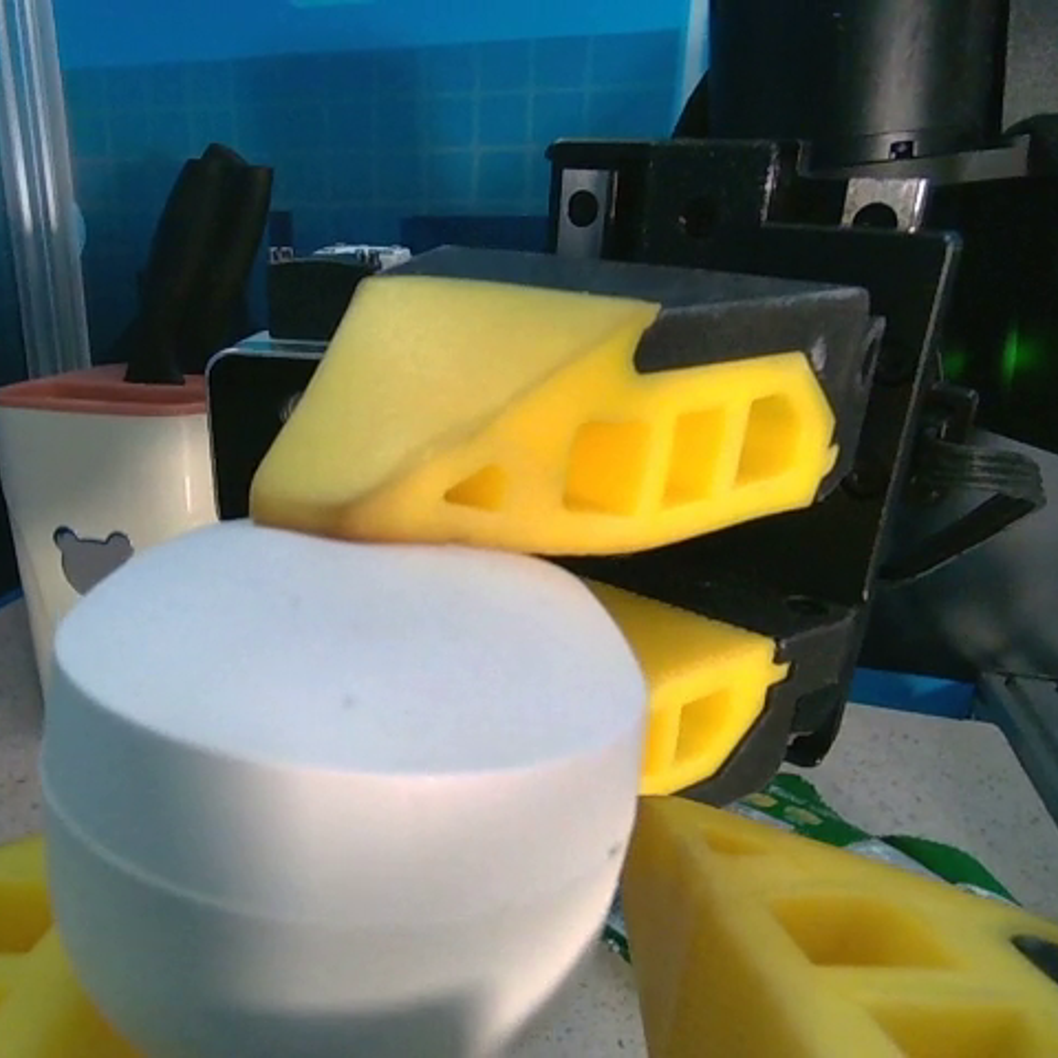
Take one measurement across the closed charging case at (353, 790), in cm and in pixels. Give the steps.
True size ≈ 3.5 cm
Opposite edges: (45, 790), (638, 790)
Apparent size = 638 - 45 = 593 px
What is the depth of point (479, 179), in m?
0.59
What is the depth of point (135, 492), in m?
0.42
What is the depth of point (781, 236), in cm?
11.6
